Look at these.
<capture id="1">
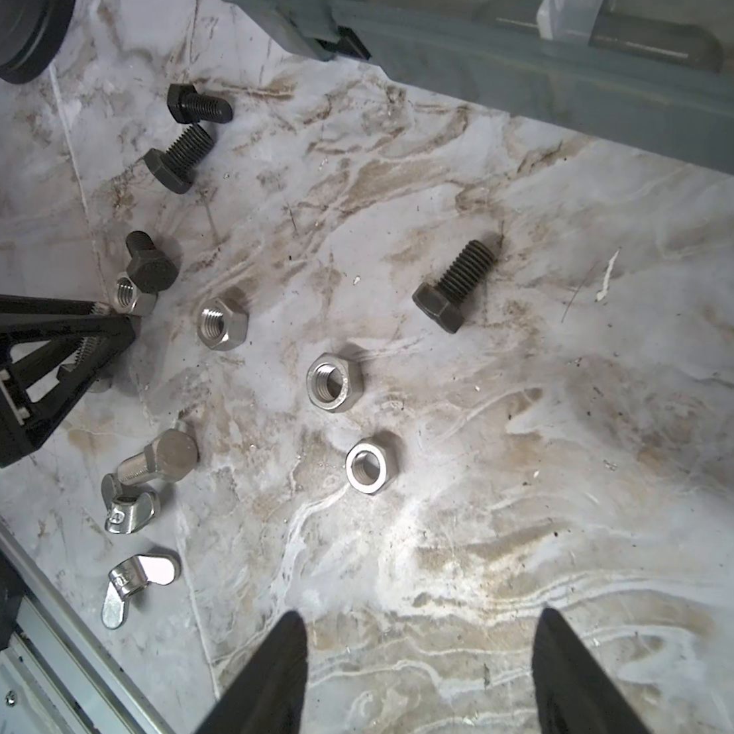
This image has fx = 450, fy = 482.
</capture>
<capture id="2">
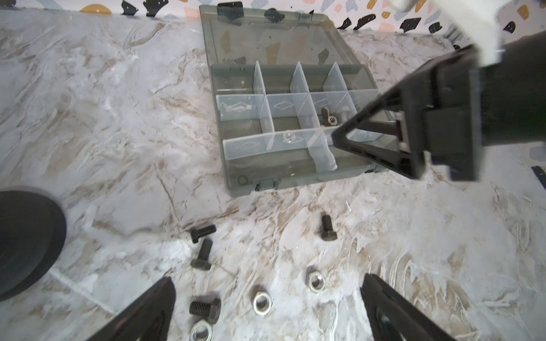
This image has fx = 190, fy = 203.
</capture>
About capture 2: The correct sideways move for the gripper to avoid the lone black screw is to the left.
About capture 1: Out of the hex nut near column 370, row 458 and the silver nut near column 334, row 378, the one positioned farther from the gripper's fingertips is the silver nut.
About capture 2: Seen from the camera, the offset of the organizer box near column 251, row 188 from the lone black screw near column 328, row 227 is 110 mm to the left, 55 mm up and 37 mm back.
